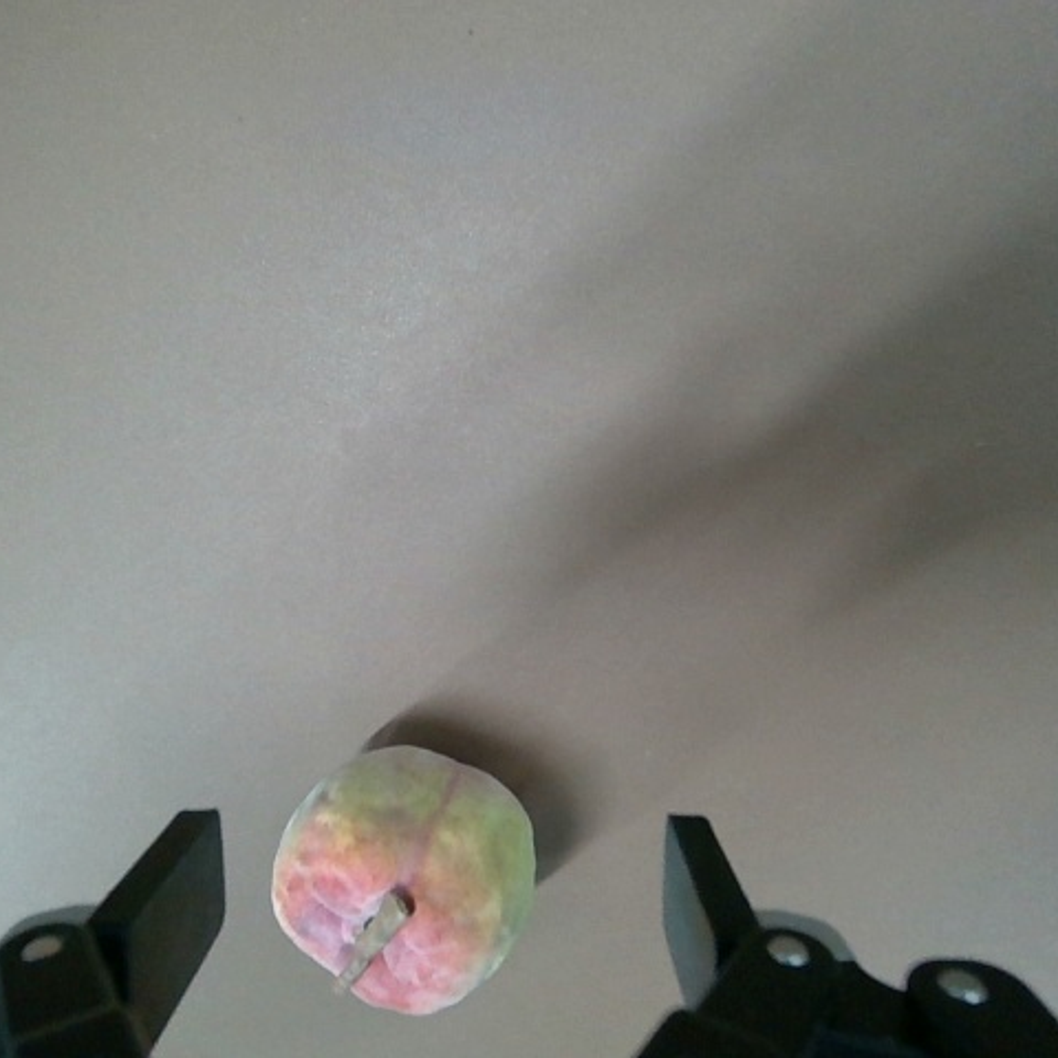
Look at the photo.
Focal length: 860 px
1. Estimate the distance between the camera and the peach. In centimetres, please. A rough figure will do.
22
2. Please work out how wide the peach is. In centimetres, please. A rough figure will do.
7
